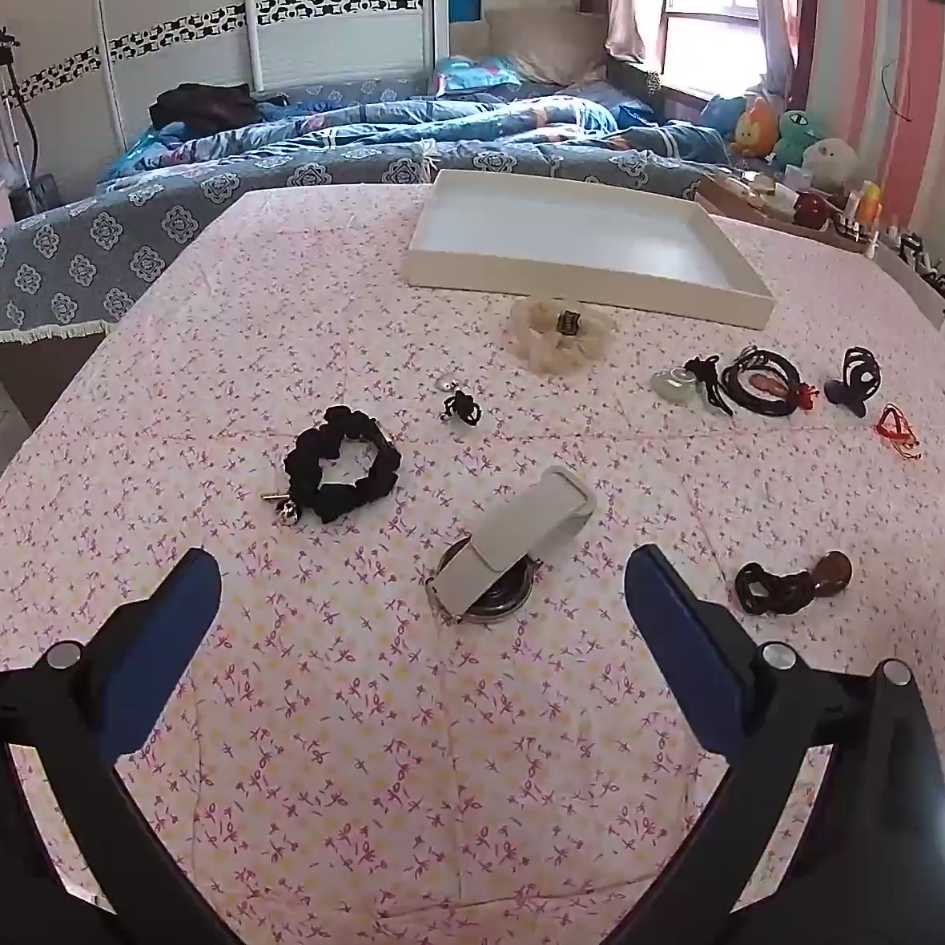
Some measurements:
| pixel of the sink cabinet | no sink cabinet visible |
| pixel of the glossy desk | no glossy desk visible |
| grip width for the cream scrunchie | 2.8 inches |
| black scrunchie pixel | (x=340, y=469) |
| lens-to-white tray near (x=589, y=281) distance | 14.7 inches |
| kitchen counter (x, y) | no kitchen counter visible |
| grey-strapped watch pixel | (x=512, y=545) |
